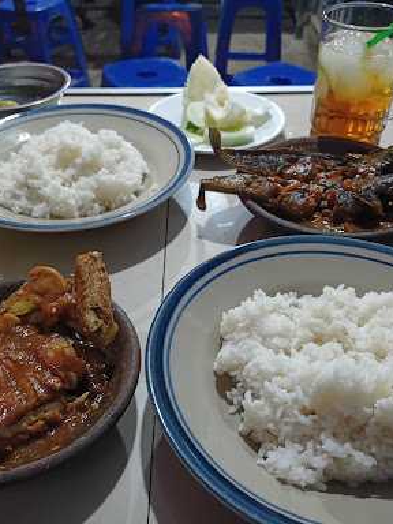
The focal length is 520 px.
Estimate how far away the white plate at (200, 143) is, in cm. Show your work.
Endpoints: (150, 112), (277, 103)
Physical size ≈ 15.6 cm
Apparent size = √((277 - 150)² + (112 - 103)²) = 127 px
Distance = focal length × physical size / apparent size = 520 × 15.6 / 127 = 63.9 cm
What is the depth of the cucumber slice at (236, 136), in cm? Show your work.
Endpoints: (221, 139), (255, 134)
Physical size ≈ 3.9 cm
Apparent size = √((255 - 221)² + (139 - 134)²) = 34 px
Distance = focal length × physical size / apparent size = 520 × 3.9 / 34 = 59.6 cm
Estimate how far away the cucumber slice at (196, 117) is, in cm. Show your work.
Endpoints: (199, 101), (199, 129)
Physical size ≈ 3.2 cm
Apparent size = 129 - 101 = 28 px
Distance = focal length × physical size / apparent size = 520 × 3.2 / 28 = 59.4 cm
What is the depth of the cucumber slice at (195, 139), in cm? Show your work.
Endpoints: (184, 132), (204, 138)
Physical size ≈ 2.4 cm
Apparent size = √((204 - 184)² + (138 - 132)²) = 21 px
Distance = focal length × physical size / apparent size = 520 × 2.4 / 21 = 59.4 cm
